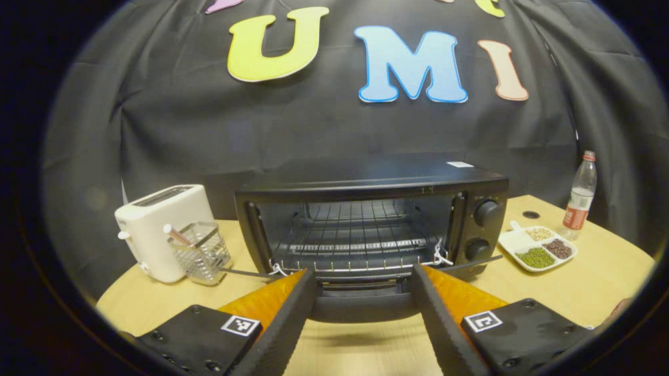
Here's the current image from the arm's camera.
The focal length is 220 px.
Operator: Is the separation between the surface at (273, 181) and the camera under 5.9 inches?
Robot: No
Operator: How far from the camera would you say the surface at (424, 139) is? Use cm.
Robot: Looks like 57.8 centimeters.
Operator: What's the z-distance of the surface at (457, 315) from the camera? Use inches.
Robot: It's 2.8 inches away.
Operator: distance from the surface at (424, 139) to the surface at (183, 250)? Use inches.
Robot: Straight line: 26.4 inches.
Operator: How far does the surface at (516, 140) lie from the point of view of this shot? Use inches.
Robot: Its depth is about 21.5 inches.
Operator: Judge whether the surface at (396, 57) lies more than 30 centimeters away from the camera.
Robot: Yes
